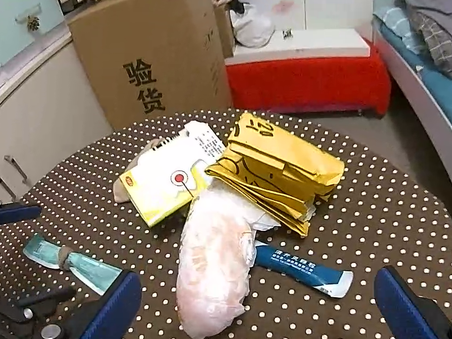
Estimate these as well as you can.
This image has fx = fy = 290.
Taking the gold packet as reference, the yellow-and-white box at <167, 185> appears on the left side in the photo.
The side of the image the dark blue sachet must move toward to reach the pale plastic bag at <214, 269> is the left.
In this shot, the vertical image direction of the dark blue sachet with respect to the gold packet is down.
